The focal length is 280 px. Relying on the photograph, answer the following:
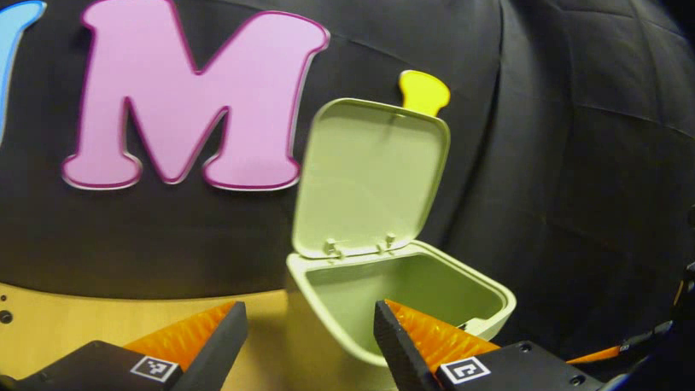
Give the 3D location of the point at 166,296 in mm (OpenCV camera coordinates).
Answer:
(-360, 241, 439)

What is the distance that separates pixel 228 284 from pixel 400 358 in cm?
48.4

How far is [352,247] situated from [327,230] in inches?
1.90

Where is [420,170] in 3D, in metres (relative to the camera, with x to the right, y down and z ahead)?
(0.088, -0.034, 0.326)

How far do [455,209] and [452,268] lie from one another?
0.435 meters

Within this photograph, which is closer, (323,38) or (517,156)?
(323,38)

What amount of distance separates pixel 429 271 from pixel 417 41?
1.527ft

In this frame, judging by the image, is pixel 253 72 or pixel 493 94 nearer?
pixel 253 72

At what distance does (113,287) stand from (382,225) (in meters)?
0.514

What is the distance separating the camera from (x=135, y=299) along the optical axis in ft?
1.353

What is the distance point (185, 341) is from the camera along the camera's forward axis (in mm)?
88

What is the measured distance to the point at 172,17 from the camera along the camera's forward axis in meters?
0.229

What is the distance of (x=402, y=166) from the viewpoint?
311 mm

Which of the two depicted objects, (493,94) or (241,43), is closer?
(241,43)

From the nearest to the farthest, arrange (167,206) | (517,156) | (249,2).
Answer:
(249,2)
(167,206)
(517,156)

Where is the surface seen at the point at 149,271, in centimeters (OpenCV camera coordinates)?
(-34.3, 15.8, 38.1)

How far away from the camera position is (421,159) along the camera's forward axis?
1.050 ft

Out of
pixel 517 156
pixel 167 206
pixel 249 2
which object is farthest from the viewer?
pixel 517 156

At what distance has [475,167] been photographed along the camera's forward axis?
68.4cm

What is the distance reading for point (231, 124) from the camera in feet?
1.114

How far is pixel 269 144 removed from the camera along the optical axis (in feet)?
1.252

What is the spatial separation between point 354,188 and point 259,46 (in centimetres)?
25.4

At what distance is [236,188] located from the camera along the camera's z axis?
1.252 feet
